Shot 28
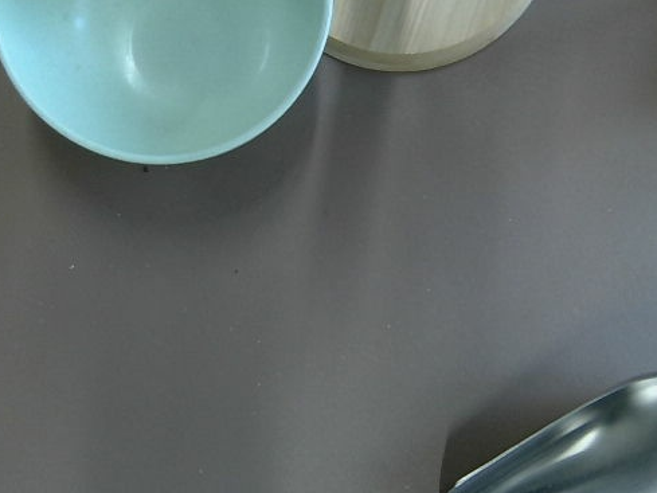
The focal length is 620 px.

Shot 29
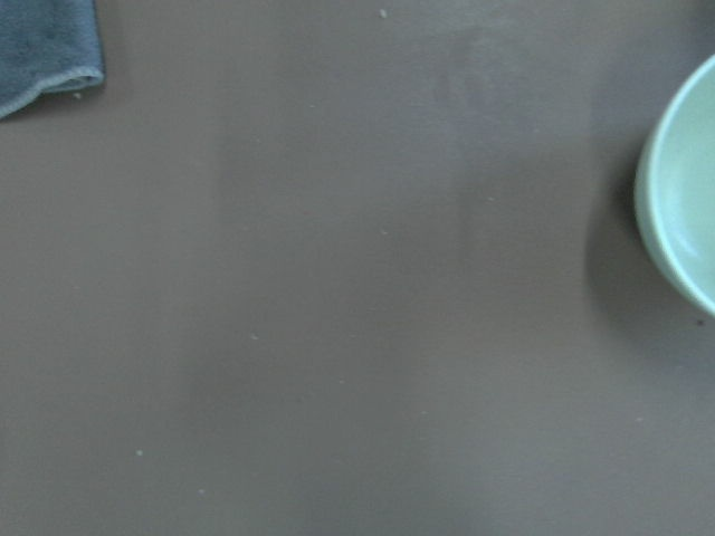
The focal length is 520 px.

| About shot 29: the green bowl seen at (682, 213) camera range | 26cm. |
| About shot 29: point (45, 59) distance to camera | 29cm. |
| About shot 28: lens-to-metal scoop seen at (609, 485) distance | 28cm. |
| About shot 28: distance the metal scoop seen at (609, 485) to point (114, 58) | 30cm. |
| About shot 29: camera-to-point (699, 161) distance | 26cm. |
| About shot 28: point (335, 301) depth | 30cm. |
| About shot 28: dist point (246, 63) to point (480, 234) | 14cm. |
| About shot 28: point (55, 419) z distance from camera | 30cm. |
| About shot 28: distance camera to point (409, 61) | 30cm. |
